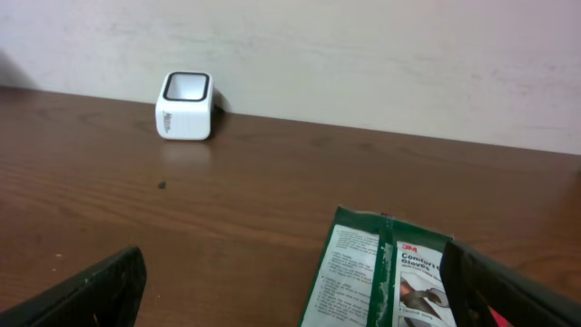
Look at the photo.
vertical aim offset for the green packet, gripper frame = 14.3 centimetres down
fingers to the green packet forward along the tool axis = 12.4 centimetres
the green packet side-to-side offset from the gripper axis = 8.1 centimetres to the right
